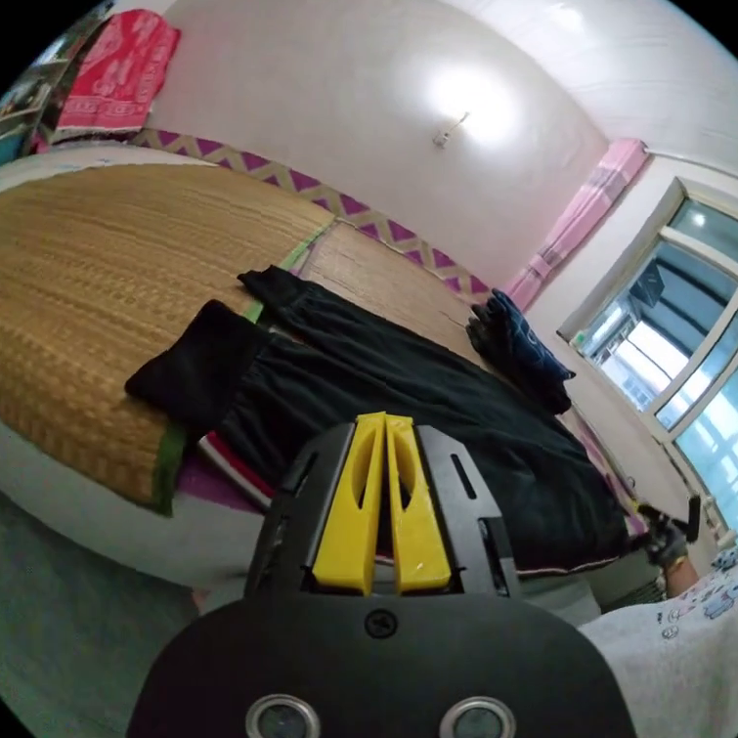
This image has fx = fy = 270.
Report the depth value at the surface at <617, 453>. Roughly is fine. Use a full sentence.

The distance from the camera to the surface at <617, 453> comes out to 108 centimeters.

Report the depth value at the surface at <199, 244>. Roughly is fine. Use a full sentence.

The distance from the camera to the surface at <199, 244> comes out to 44 centimeters.

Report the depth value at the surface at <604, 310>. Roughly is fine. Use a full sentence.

The distance from the camera to the surface at <604, 310> comes out to 166 centimeters.

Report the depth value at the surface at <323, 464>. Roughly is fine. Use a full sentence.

The distance from the camera to the surface at <323, 464> comes out to 9 centimeters.

